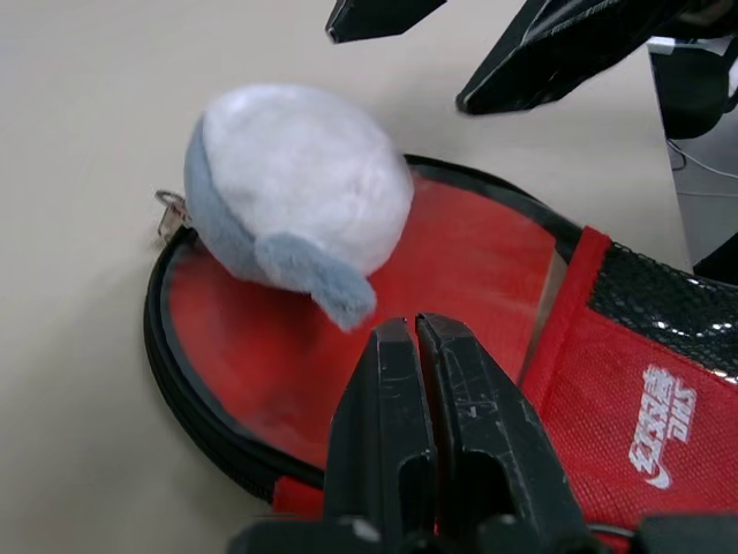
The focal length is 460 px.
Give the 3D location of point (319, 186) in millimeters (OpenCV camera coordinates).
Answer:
(-13, -25, 124)

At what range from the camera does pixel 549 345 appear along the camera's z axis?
0.490ft

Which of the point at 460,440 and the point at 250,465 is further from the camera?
the point at 250,465

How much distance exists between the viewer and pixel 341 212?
0.412 feet

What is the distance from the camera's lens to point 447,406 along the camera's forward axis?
0.215 ft

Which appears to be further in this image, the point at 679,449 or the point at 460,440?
the point at 679,449

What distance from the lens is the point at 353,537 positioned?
4.9cm

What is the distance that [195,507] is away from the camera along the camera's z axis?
5.16 inches

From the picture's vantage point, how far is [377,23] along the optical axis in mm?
154

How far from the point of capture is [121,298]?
0.178m

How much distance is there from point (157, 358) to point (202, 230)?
0.051 meters

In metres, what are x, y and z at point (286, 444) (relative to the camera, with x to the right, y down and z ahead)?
(-0.023, 0.048, 0.131)

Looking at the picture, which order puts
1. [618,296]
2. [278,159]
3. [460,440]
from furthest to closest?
1. [618,296]
2. [278,159]
3. [460,440]

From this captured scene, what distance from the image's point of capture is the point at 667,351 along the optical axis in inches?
5.80

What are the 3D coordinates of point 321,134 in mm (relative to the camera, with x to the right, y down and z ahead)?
(-13, -42, 130)

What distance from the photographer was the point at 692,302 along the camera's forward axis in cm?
15.9

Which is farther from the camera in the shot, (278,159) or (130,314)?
(130,314)

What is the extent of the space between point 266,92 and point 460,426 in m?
0.119

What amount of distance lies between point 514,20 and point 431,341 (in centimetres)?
8.5

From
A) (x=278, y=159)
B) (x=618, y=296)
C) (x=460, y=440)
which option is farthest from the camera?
(x=618, y=296)

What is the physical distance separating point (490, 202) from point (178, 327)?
0.466 ft

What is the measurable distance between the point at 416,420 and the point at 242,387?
93 millimetres

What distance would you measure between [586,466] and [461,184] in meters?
0.135
